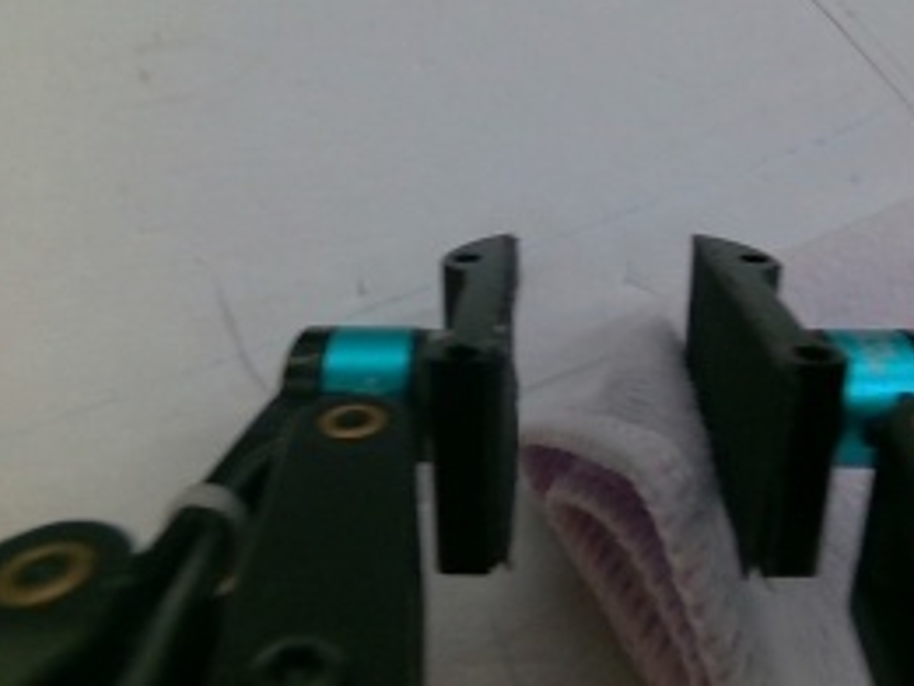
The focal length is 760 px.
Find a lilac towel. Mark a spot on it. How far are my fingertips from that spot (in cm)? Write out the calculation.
Where the fingertips would meet: at (598, 308), depth ≈ 11.2 cm
Lilac towel: at (618, 467), depth ≈ 8.5 cm
Forward = object depth − fingertip depth = 8.5 − 11.2 = -2.7 cm
Right of the fingertips ≈ 0.0 cm
Down from the fingertips ≈ 1.6 cm
Distance = √(forward² + right² + down²) = √((-2.7)² + 0.0² + 1.6²) = 3.1 cm
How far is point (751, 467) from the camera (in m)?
0.082
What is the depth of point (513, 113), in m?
0.156
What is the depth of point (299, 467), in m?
0.062
